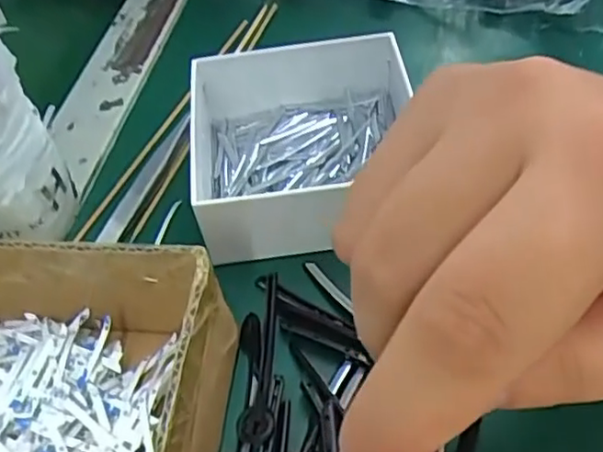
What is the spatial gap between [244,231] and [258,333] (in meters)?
0.04

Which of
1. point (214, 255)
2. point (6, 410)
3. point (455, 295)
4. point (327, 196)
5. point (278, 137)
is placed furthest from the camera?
point (278, 137)

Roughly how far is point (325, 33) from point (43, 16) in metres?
0.22

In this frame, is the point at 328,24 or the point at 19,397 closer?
the point at 19,397

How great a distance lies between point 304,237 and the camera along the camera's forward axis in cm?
29.4

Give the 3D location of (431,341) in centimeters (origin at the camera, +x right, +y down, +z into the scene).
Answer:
(2.1, 1.8, 10.3)

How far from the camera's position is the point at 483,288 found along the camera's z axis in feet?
0.33

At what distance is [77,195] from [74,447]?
0.450 feet

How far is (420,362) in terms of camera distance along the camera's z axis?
103 mm

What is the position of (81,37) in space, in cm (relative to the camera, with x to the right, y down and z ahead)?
(-17.0, -14.6, 50.9)

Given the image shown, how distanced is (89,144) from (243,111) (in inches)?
3.39

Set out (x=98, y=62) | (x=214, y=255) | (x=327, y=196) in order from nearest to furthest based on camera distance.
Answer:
(x=327, y=196)
(x=214, y=255)
(x=98, y=62)

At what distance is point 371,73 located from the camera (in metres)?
0.34

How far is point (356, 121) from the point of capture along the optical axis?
344 mm

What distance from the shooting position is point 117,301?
26.5 cm

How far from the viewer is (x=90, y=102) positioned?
0.38m

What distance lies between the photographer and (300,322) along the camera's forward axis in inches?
10.90

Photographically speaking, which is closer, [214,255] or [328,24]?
[214,255]

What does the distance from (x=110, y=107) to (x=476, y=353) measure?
0.32 metres

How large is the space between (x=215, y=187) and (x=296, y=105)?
0.07m

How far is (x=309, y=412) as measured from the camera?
0.817 feet

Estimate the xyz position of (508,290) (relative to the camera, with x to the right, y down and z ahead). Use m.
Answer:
(0.032, 0.010, 0.100)

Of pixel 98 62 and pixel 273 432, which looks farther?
pixel 98 62
